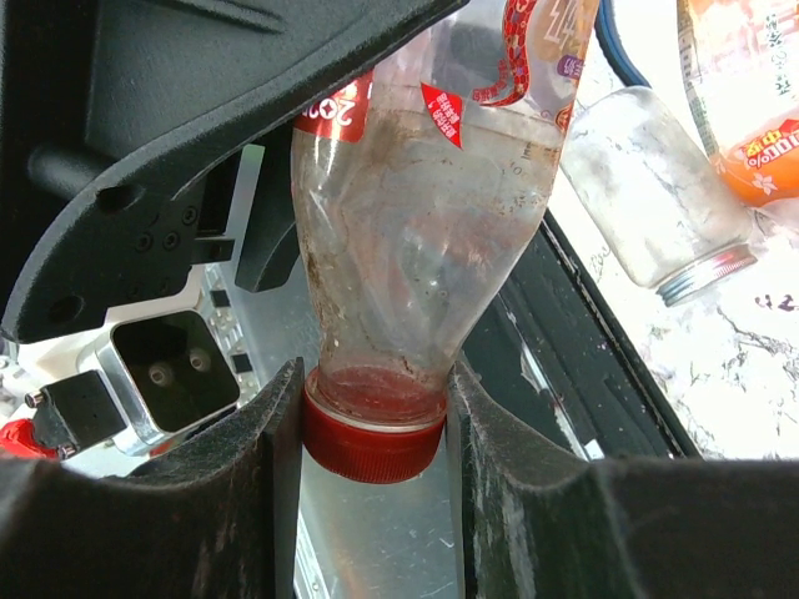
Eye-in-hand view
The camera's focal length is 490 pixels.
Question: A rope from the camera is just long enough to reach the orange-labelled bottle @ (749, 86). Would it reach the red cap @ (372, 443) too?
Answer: Yes.

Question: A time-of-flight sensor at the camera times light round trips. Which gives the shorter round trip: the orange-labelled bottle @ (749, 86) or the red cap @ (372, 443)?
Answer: The red cap.

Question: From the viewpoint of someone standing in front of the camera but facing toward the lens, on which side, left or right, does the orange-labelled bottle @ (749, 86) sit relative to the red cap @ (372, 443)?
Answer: Left.

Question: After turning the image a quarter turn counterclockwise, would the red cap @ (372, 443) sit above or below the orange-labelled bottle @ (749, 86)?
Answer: Below.

